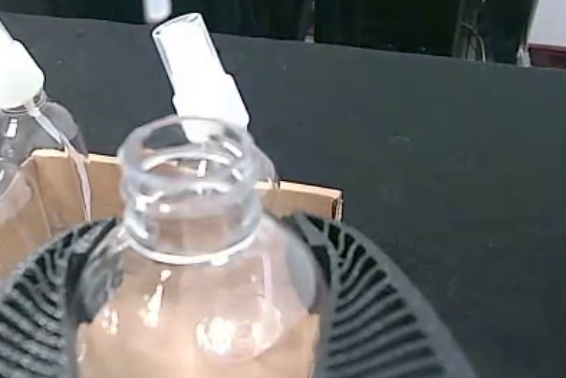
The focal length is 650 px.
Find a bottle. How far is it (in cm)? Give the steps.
Position in the image: (200, 296)
Edges: (76, 288), (325, 288)
Size in the image = 325 - 76 = 249 px
Actual size: about 3.9 cm
Depth = focal length * actual size / size in the image = 650 * 3.9 / 249 = 10.2 cm
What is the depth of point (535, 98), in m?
0.379
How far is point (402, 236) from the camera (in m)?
0.308
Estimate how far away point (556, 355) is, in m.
0.258
